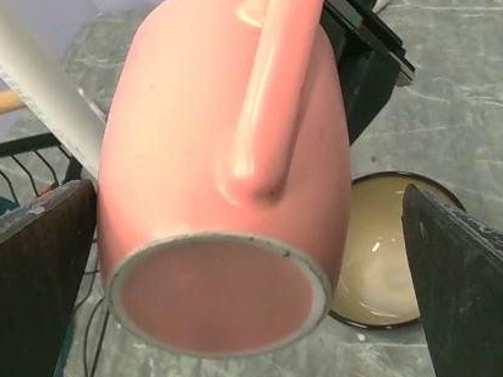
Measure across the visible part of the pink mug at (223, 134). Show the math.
True size: about 6.9 cm
Edges: (105, 134), (346, 134)
Size in pixels = 346 - 105 = 241 px
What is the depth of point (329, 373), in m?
0.39
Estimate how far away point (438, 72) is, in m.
0.55
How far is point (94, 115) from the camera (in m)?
0.30
